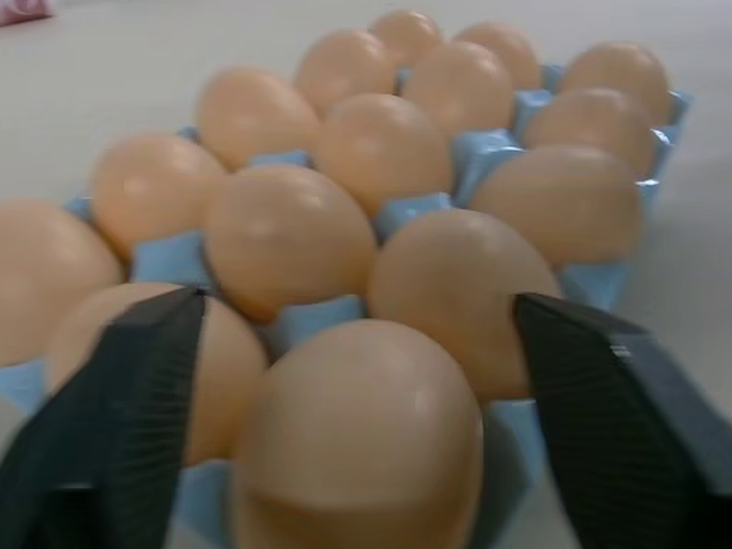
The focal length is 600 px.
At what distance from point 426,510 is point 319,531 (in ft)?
0.052

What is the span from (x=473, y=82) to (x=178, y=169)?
10.7 cm

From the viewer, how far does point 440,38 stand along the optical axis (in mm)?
243

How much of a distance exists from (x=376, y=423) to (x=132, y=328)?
0.123 ft

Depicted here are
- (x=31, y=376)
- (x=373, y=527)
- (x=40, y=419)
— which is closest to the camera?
(x=40, y=419)

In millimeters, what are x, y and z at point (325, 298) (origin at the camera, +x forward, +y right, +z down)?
(133, -9, 5)

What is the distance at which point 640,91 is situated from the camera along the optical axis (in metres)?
0.221

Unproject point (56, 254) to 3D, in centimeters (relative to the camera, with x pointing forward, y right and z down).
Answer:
(14.1, -7.6, -0.5)

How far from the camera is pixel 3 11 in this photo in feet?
1.349

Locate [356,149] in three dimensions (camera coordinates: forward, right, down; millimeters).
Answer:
(166, -3, -35)

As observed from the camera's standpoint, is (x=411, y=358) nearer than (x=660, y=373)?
No

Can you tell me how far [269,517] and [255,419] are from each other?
16 mm

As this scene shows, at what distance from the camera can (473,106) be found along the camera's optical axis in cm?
20.7

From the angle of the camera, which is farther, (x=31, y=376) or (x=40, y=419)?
(x=31, y=376)

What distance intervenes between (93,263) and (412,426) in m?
0.098

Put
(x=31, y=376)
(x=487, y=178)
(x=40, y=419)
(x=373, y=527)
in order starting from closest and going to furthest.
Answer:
1. (x=40, y=419)
2. (x=373, y=527)
3. (x=31, y=376)
4. (x=487, y=178)

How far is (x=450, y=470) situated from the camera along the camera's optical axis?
9.1cm

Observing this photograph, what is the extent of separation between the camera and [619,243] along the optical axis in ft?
0.503

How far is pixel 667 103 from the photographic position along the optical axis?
226mm

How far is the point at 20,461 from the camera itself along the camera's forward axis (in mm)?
61

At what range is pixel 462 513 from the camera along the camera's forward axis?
93mm

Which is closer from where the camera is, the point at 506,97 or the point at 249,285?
the point at 249,285

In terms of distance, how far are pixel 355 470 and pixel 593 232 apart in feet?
0.311
